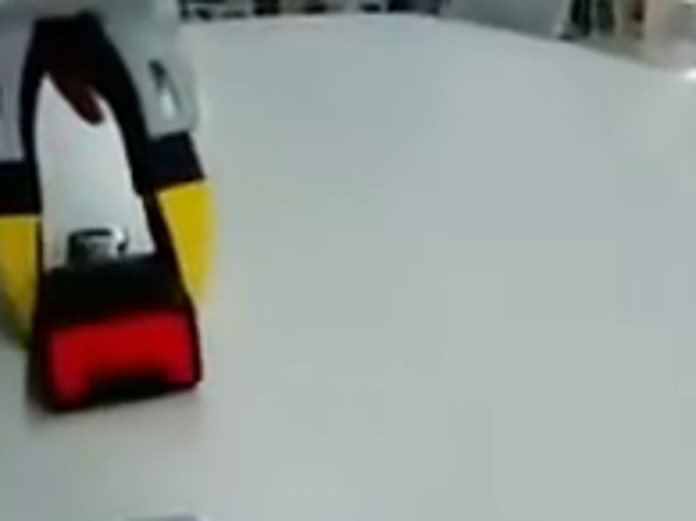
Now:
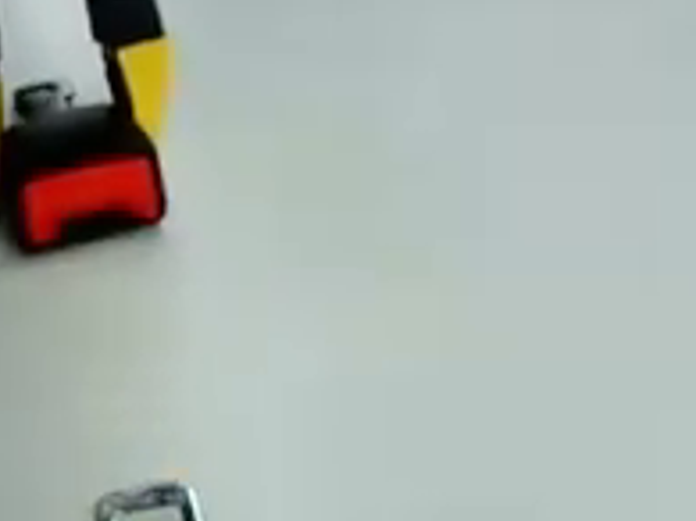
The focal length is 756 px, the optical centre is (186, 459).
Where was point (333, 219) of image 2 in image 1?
[376, 374]
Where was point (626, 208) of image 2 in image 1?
[680, 350]
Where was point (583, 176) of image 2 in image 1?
[635, 319]
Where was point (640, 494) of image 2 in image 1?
out of view
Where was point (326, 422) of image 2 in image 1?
out of view
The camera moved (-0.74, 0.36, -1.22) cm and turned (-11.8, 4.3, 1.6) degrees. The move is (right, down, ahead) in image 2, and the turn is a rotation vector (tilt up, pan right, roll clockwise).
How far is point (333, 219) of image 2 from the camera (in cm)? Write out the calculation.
In image 1: (376, 374)
Lens distortion: too large to triangulate
Estimated depth ≈ 24.3 cm
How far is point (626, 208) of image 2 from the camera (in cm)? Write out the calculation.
In image 1: (680, 350)
Lens distortion: too large to triangulate
Estimated depth ≈ 24.8 cm
